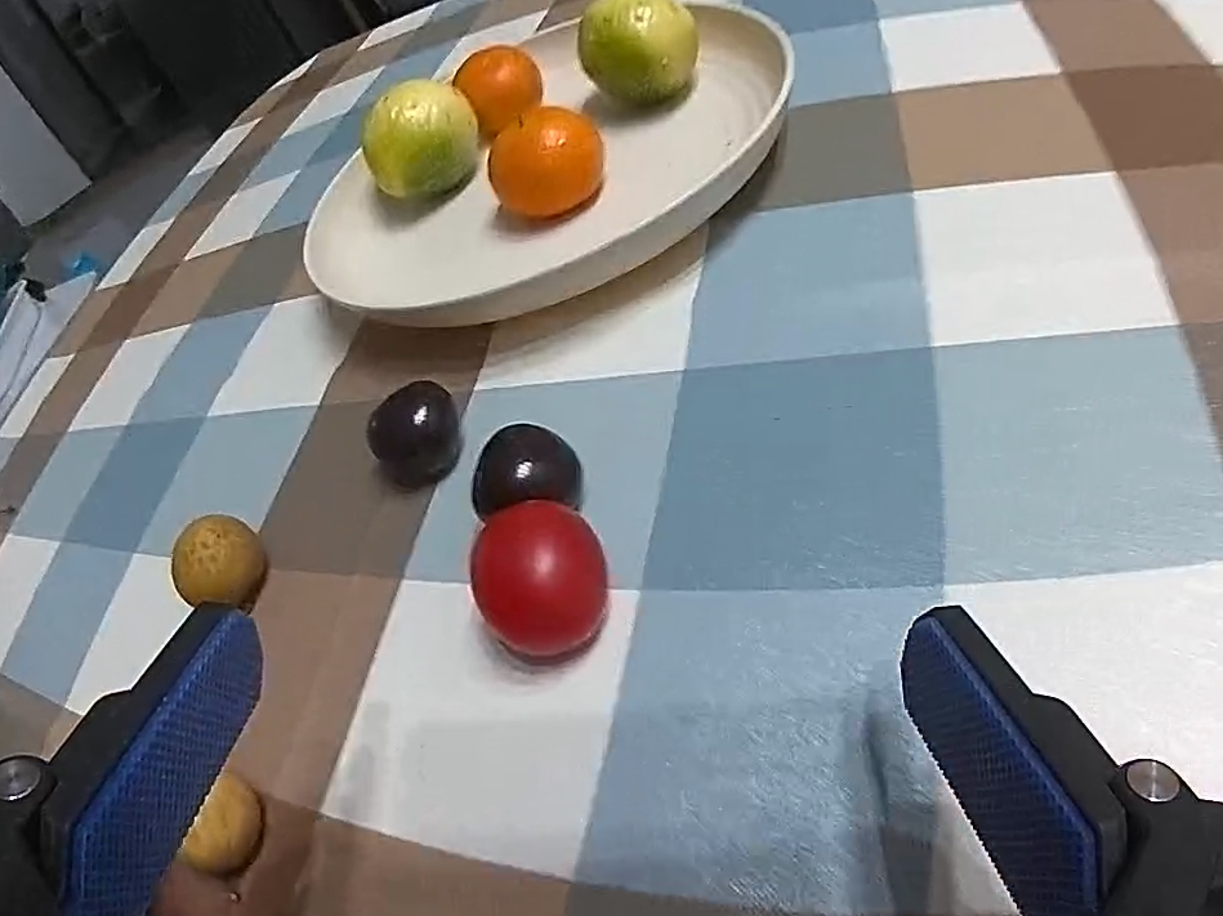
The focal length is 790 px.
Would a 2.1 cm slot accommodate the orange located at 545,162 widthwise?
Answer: Nope
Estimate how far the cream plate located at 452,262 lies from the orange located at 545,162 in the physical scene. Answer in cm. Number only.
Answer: 5.4
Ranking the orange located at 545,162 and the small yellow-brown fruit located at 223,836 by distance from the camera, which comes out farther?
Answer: orange
